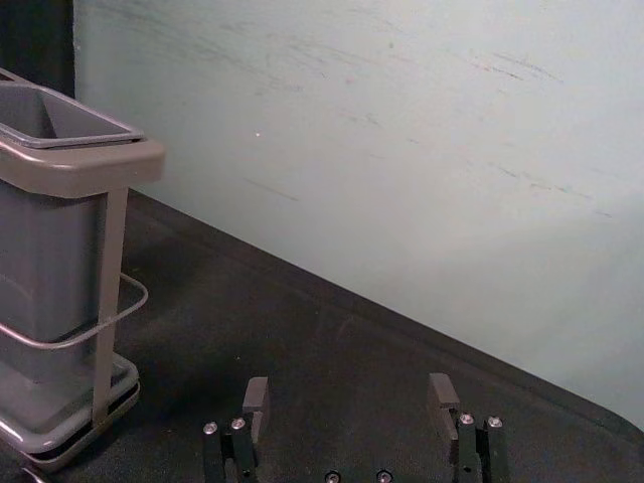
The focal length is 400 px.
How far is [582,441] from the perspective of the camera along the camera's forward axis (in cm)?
33.7

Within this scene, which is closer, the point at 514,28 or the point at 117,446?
the point at 117,446

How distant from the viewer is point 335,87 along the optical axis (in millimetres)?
659

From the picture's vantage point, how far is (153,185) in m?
0.849

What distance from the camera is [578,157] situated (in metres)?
0.588

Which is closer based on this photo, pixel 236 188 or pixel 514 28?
pixel 514 28

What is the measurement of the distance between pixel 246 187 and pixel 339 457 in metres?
0.600

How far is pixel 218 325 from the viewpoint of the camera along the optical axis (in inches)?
12.80

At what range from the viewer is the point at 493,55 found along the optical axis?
57.4 centimetres

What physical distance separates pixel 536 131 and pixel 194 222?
0.510 metres

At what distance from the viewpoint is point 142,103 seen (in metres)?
0.783

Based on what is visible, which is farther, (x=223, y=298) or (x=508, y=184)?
(x=508, y=184)

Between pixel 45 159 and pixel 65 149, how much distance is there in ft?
0.050

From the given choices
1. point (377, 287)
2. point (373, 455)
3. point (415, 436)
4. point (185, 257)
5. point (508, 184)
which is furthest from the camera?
point (377, 287)

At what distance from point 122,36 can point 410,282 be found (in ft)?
2.350

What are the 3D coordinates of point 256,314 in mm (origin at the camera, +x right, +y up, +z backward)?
(-58, -64, -351)

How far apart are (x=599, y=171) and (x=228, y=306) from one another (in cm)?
57.3

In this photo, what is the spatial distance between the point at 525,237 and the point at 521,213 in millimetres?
43

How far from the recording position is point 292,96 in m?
0.687

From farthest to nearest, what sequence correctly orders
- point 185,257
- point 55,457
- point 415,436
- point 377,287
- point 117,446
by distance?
point 377,287
point 185,257
point 415,436
point 117,446
point 55,457

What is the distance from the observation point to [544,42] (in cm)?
55.0

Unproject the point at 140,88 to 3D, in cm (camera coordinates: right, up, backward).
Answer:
(-35.6, 30.4, -77.2)

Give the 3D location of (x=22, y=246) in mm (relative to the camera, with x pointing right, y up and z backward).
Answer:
(-116, -1, -153)
